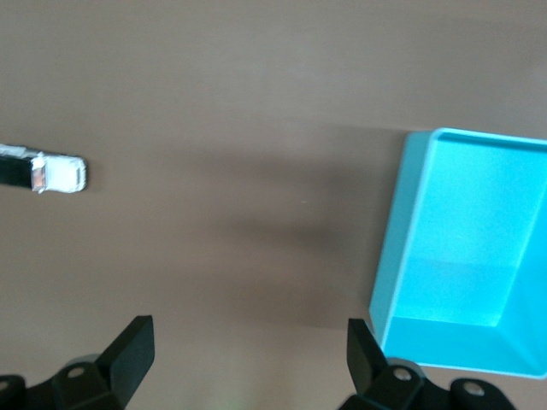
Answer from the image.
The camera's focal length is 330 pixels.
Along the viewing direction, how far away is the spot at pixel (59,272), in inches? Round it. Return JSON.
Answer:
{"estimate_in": 21}
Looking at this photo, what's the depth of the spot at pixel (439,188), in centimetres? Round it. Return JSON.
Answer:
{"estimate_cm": 49}
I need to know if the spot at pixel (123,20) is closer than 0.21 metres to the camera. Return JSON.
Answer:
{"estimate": false}
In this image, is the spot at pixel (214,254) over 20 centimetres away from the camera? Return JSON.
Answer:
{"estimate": true}
